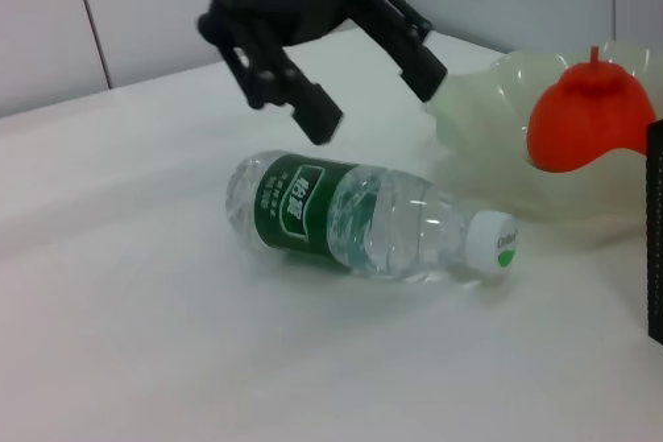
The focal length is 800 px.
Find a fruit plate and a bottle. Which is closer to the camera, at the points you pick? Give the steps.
Fruit plate: at (480, 110), depth ≈ 59.7 cm
Bottle: at (381, 222), depth ≈ 43.4 cm
Depths: 43.4 < 59.7
Closer to the camera: bottle
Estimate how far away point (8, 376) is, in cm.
41.9
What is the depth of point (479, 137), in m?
0.573
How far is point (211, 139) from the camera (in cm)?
69.3
